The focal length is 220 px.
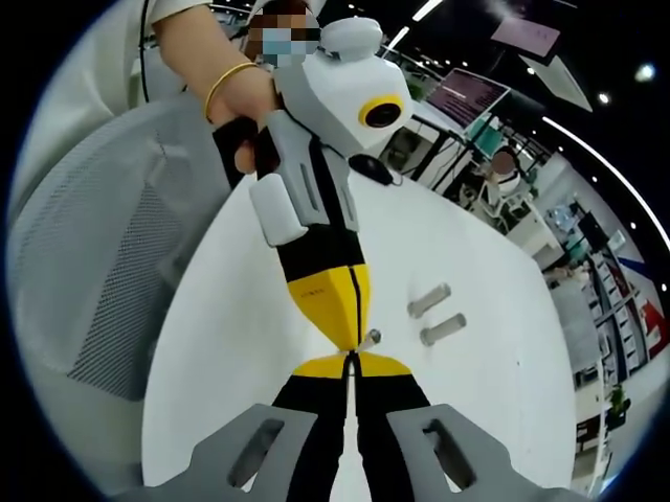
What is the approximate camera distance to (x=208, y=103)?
106mm

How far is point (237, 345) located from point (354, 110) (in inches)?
8.16

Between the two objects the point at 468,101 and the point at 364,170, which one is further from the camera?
the point at 468,101

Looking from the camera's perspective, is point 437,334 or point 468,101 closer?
point 437,334

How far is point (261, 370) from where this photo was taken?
173 millimetres

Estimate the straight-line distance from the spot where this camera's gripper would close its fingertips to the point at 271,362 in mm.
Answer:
99

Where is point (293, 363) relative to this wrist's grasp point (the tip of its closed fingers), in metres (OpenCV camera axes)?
(-0.053, 0.042, 0.064)

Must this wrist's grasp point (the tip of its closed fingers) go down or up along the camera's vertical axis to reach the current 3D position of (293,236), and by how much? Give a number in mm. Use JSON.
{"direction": "up", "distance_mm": 70}

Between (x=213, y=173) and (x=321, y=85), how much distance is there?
0.782ft

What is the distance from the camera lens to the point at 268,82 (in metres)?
0.096

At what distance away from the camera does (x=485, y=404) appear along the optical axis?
23.5 centimetres

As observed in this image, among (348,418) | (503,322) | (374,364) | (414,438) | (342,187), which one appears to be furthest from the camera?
(503,322)

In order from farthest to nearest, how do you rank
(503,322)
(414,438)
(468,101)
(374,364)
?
(468,101), (503,322), (374,364), (414,438)

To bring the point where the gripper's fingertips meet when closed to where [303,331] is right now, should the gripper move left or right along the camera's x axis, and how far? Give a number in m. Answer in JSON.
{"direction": "left", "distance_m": 0.047}

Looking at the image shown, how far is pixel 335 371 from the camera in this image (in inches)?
3.42

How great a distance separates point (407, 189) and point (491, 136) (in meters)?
1.544

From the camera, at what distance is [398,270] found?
0.326 metres

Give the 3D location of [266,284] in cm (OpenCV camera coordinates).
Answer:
(-8.5, 3.2, 22.7)

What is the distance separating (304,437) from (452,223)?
571mm

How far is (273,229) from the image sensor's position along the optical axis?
9.5cm

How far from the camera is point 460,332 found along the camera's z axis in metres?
0.303

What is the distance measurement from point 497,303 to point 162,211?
608mm

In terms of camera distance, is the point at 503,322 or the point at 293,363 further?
the point at 503,322

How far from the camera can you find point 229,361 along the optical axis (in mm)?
164

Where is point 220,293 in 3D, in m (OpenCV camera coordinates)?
(-0.127, 0.039, 0.198)

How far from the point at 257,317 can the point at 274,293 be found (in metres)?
0.034

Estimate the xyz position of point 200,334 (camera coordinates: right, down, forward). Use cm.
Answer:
(-13.5, 7.4, 16.5)
